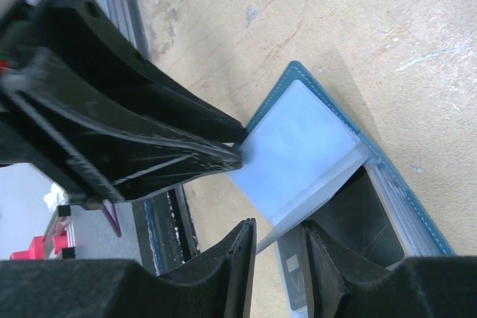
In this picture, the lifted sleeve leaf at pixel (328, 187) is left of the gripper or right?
Right, that's it.
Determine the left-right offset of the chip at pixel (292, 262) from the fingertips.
0.4 in right.
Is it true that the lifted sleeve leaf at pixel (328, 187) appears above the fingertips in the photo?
Yes.
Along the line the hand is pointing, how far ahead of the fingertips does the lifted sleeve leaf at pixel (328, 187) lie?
1.3 in ahead.
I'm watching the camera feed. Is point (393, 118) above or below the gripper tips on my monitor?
In the shot, point (393, 118) is above the gripper tips.
